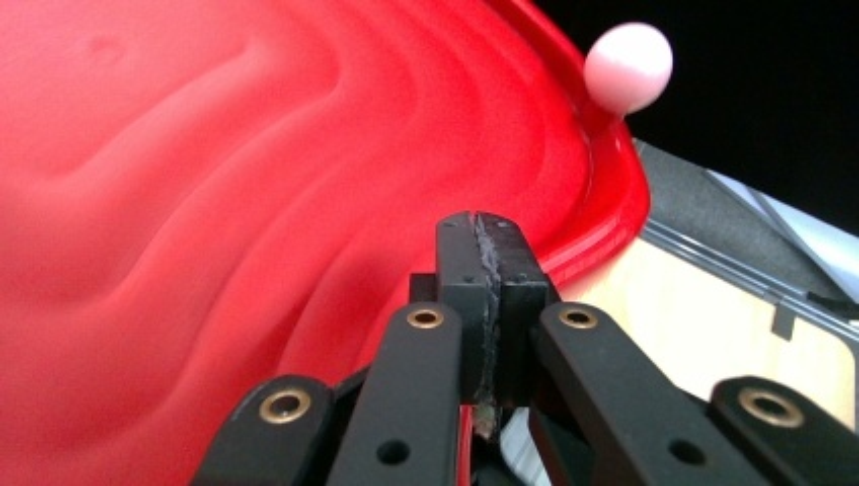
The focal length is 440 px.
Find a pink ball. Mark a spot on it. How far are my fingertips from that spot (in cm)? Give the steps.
Where the fingertips would meet: at (469, 268), depth ≈ 11.2 cm
Pink ball: at (631, 61), depth ≈ 16.5 cm
Forward = object depth − fingertip depth = 16.5 − 11.2 = 5.3 cm
Right of the fingertips ≈ 6.6 cm
Down from the fingertips ≈ -7.5 cm
Distance = √(forward² + right² + down²) = √(5.3² + 6.6² + (-7.5)²) = 11.3 cm
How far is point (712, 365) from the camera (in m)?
0.471
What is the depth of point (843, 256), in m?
1.158
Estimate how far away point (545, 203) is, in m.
0.177
